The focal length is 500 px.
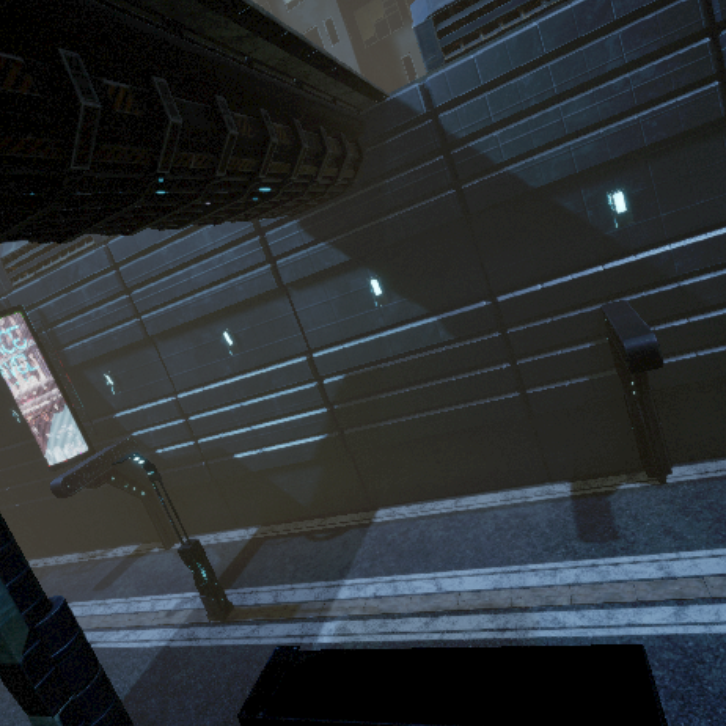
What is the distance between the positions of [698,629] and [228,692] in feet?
32.7

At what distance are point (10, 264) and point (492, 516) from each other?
20.4 metres

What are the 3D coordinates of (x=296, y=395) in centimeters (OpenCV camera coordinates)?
(-231, 110, 1702)

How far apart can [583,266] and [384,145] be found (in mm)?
6252

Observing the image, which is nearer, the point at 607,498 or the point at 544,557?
the point at 544,557

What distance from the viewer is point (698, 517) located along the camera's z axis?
12.1 metres

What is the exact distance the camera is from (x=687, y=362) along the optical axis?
13.2 metres

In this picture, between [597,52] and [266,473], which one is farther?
[266,473]

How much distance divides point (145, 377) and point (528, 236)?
47.5 ft

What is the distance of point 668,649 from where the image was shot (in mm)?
9221

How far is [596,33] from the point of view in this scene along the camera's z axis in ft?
38.5

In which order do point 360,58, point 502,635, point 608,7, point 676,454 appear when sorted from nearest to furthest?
point 502,635 → point 608,7 → point 676,454 → point 360,58

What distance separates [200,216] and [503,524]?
1131 cm

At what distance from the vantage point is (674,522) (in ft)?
40.0

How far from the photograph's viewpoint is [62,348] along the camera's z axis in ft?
65.3

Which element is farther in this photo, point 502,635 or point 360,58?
point 360,58

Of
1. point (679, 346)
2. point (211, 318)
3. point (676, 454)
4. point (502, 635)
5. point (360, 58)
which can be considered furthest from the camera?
point (360, 58)

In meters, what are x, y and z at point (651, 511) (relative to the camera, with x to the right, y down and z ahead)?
(7.11, 3.68, 12.82)

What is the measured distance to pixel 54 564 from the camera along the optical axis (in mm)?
23146

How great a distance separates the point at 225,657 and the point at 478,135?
49.4 feet

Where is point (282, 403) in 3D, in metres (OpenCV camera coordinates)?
(-2.84, 1.39, 17.29)

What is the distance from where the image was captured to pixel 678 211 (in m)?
12.5

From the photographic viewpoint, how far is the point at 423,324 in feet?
49.1
